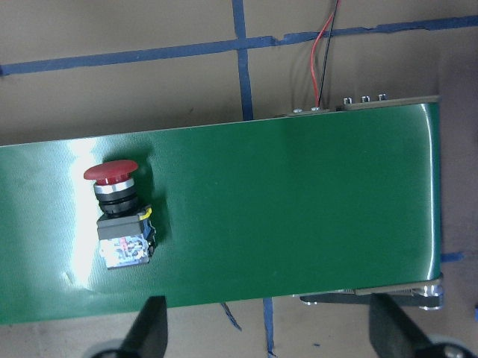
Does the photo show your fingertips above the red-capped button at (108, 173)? no
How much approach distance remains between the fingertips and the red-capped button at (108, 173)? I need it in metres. approximately 0.104 metres
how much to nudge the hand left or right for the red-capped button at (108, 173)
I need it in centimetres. 11.0 centimetres to the left
